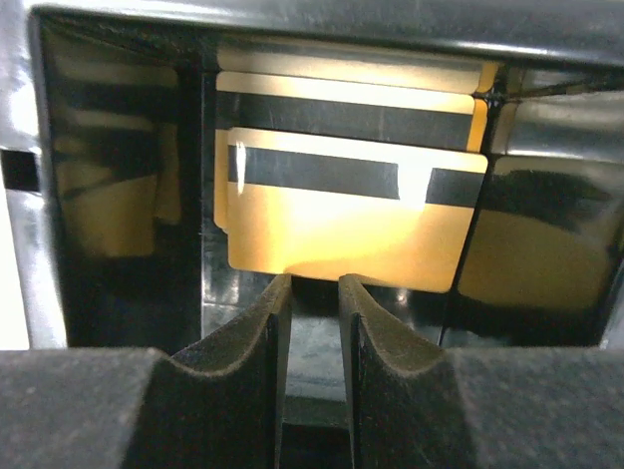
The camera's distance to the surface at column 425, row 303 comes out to 6.0 in.
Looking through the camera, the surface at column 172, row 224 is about 4.9 in away.
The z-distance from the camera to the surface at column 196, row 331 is 6.3 in.
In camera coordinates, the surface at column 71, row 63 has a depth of 2.8 in.
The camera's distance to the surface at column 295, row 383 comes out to 6.7 in.
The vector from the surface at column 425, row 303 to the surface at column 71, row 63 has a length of 5.3 in.
